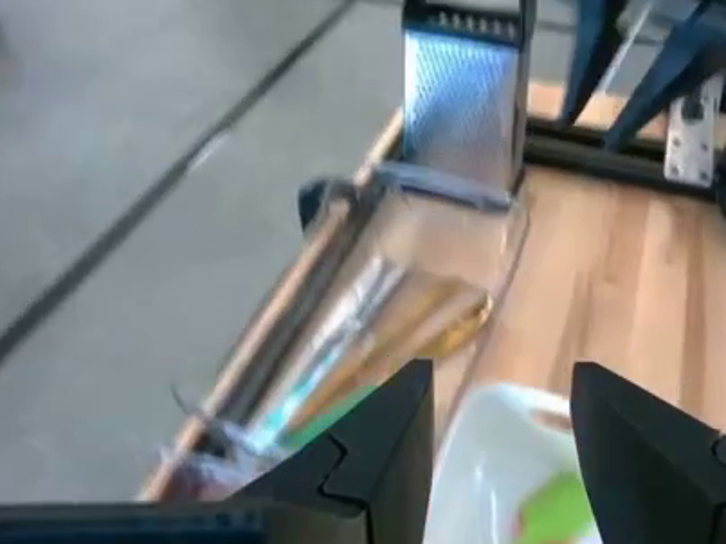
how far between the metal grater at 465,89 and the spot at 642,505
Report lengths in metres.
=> 0.49 m or so.
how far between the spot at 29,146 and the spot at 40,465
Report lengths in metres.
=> 1.33 m or so.
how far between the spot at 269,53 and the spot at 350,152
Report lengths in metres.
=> 0.84 m or so.
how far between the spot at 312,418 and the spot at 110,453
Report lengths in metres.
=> 1.14 m or so.
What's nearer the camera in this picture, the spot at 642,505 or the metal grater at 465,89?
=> Looks like the spot at 642,505.
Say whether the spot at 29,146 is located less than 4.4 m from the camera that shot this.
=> Yes
